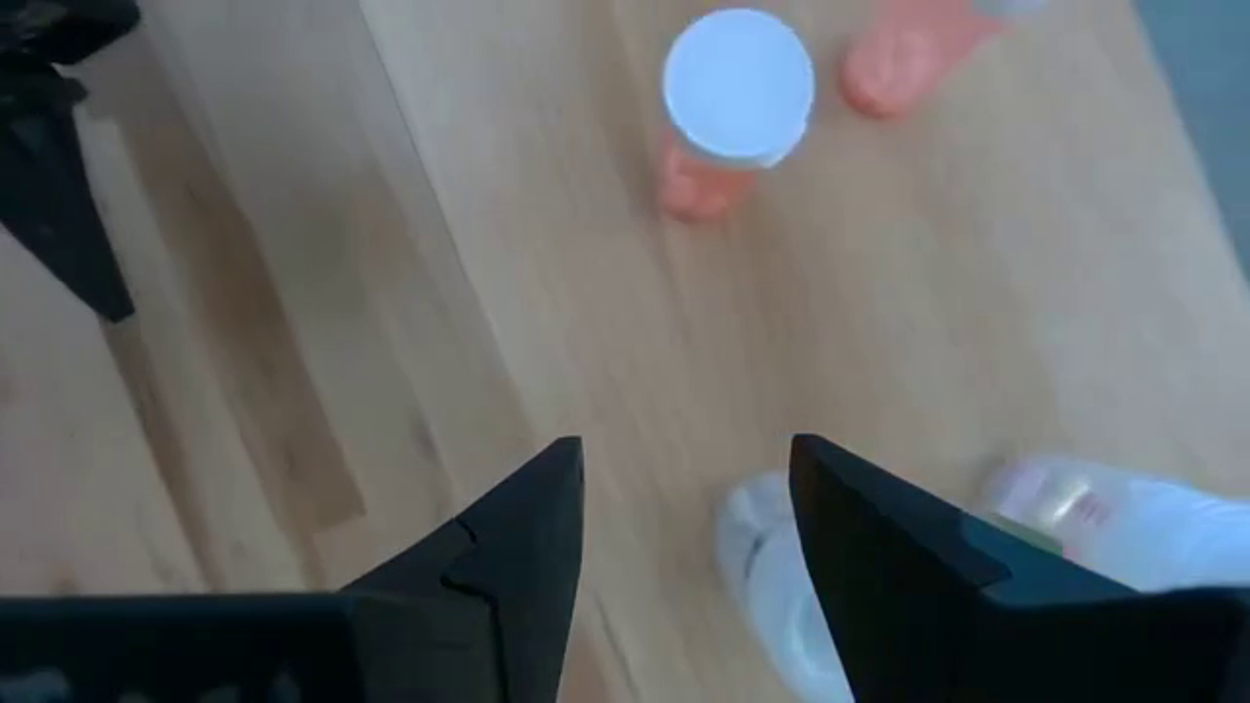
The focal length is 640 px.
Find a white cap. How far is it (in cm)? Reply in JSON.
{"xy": [739, 75], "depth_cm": 10.8}
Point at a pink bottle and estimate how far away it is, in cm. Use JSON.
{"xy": [926, 32], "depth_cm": 13.0}
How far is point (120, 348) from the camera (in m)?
0.307
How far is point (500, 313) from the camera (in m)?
0.167
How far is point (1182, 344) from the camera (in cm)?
17.3
